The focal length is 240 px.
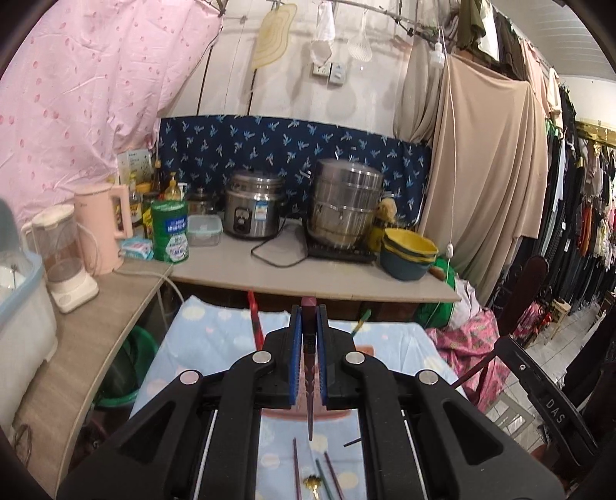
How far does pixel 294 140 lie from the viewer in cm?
104.7

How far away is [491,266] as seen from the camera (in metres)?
1.09

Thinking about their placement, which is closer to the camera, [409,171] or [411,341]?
[411,341]

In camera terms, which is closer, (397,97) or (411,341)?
(411,341)

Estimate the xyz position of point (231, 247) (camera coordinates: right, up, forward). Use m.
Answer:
(-0.293, 0.009, 0.867)

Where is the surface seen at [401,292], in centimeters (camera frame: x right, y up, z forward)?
(33.0, -15.1, 79.0)

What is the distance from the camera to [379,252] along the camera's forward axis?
1.03 metres

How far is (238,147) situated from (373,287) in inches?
34.68

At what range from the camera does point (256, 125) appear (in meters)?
1.00

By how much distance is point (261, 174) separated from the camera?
0.91 m

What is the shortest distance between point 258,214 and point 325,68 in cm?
85.5

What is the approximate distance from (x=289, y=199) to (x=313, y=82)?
2.174 feet

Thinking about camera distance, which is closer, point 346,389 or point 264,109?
point 346,389

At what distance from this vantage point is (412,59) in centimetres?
91.4

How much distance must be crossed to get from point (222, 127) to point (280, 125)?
0.29m

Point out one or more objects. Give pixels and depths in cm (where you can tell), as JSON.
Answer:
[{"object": "dark red chopstick", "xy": [309, 389]}, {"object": "steel steamer pot", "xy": [347, 204], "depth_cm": 82.7}, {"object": "rice cooker", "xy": [252, 208], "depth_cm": 87.8}, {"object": "green tin", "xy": [169, 231], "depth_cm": 62.7}, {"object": "dotted cloth", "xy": [200, 346], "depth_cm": 44.0}, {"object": "white bin", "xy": [19, 308]}]

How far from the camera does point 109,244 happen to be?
49.4 centimetres

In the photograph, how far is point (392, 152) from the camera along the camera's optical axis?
3.658 feet
